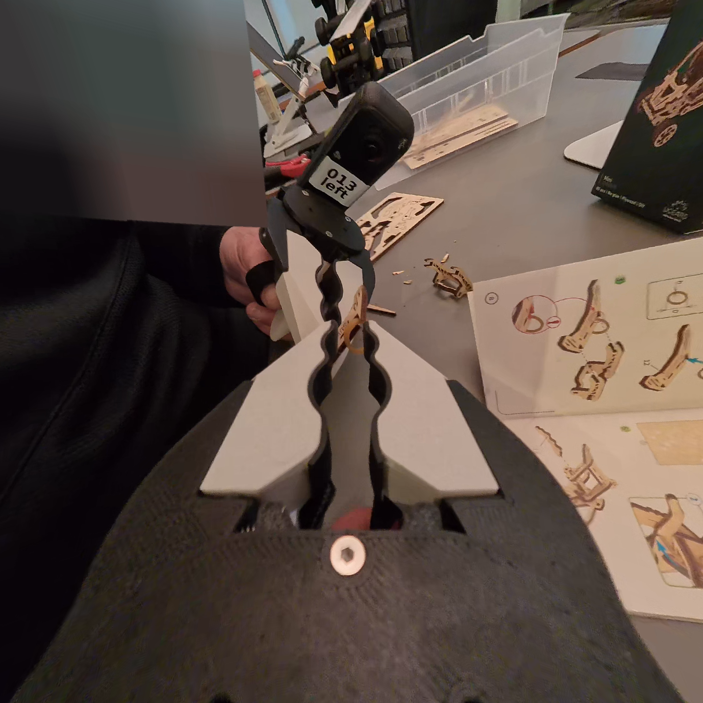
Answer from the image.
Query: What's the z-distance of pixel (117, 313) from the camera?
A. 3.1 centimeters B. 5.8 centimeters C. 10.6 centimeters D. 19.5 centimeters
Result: D.
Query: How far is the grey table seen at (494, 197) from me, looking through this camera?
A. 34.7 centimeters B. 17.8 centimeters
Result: A.
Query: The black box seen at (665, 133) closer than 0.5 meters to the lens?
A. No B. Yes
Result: B.
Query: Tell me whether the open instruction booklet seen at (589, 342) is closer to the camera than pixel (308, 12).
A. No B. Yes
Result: B.
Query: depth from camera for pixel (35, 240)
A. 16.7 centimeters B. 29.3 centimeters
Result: A.
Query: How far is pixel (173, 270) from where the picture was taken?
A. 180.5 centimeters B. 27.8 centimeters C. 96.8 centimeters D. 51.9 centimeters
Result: B.
